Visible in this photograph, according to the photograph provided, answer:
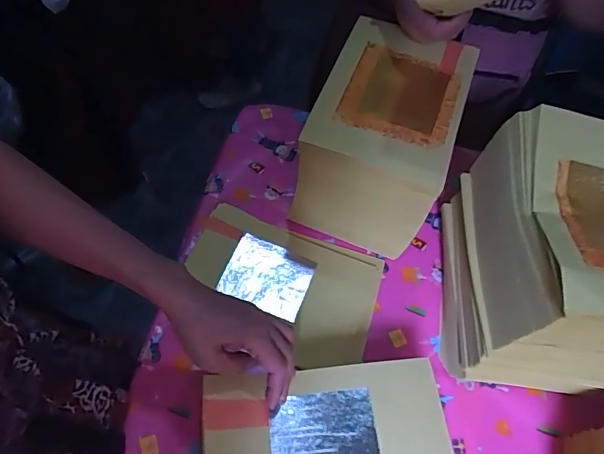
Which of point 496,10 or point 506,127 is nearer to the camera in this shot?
point 506,127

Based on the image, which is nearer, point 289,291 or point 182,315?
point 182,315

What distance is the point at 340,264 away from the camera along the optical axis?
2.085ft

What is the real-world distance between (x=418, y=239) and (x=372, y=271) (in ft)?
0.290

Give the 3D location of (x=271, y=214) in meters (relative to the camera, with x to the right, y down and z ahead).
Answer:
(-0.043, -0.018, 0.673)

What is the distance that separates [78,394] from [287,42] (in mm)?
1687

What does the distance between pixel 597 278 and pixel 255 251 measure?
386 mm

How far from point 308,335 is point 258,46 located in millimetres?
1587

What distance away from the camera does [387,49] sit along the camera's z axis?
0.592 m

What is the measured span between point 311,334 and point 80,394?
26.3 centimetres

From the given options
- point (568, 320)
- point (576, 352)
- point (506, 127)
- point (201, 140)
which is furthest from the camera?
point (201, 140)

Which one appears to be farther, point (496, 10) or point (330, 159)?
point (496, 10)

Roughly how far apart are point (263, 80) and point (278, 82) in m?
0.068

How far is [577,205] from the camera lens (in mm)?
465

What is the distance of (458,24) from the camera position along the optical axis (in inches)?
20.52

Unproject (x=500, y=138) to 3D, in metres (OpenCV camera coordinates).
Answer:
(0.220, -0.098, 0.535)

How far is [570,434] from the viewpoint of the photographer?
1.850 feet

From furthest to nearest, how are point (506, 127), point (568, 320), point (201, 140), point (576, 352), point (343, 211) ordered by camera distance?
point (201, 140) > point (343, 211) > point (506, 127) > point (576, 352) > point (568, 320)

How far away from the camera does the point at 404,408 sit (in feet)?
1.531

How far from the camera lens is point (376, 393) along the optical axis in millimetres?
475

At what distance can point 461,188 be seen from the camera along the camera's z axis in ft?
2.001

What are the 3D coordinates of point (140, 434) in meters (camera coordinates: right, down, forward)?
(-0.178, 0.227, 0.522)

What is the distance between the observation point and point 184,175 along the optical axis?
156.2cm
